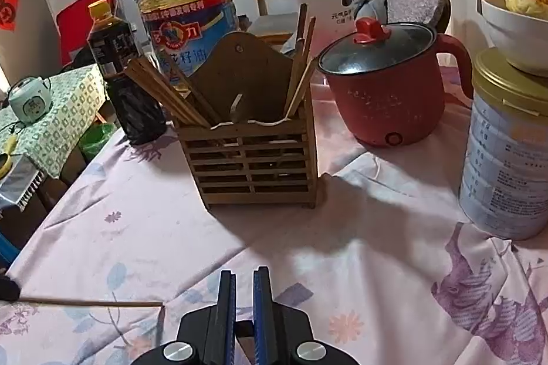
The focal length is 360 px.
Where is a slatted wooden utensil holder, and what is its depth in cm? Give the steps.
Position in the image: (252, 162)
Opposite edges: (193, 176), (316, 148)
Span in the image = √((316 − 193)² + (176 − 148)²) = 126 px
Actual span ≈ 14.7 cm
Depth = focal length × actual span / span in the image = 360 × 14.7 / 126 = 42.0 cm
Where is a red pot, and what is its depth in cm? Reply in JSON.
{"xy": [383, 72], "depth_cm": 37.5}
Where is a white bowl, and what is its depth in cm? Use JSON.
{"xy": [539, 56], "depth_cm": 21.1}
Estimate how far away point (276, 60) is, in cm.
37.4
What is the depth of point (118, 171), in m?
0.58
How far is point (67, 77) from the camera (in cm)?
189.5
